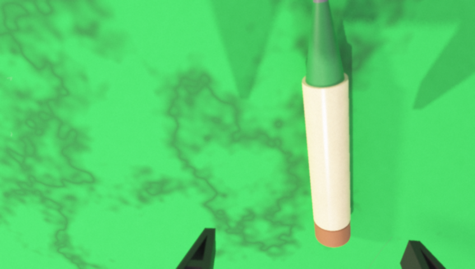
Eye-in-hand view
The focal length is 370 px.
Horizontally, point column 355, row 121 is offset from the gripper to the right.
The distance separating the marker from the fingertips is 42 mm.
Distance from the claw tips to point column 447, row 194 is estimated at 87 mm.
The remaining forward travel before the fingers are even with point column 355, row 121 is 49 mm.
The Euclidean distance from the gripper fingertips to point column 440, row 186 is 83 mm.
